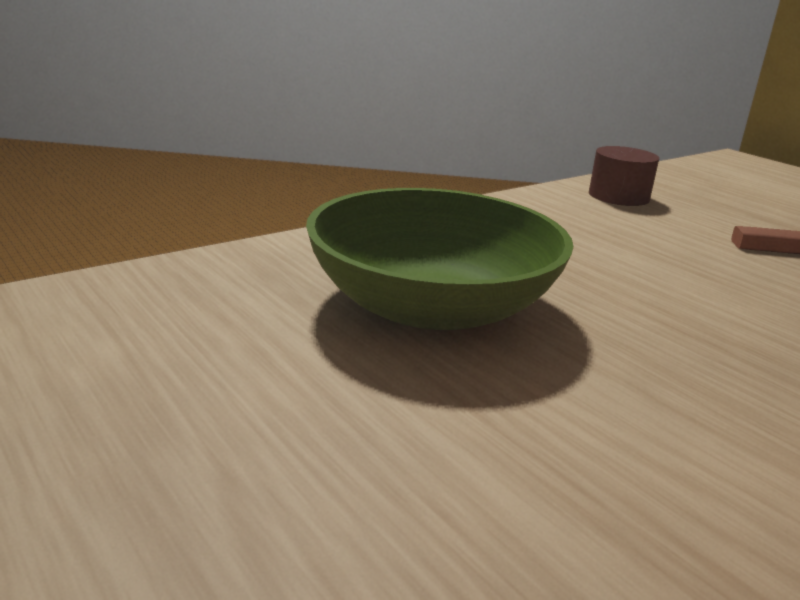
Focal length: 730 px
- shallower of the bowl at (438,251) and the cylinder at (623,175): the bowl
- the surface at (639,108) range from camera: 302 centimeters
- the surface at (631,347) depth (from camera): 25 centimeters
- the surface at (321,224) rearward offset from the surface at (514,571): 11 centimeters
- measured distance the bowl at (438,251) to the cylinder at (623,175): 15 centimeters
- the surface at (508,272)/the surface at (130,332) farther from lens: the surface at (508,272)
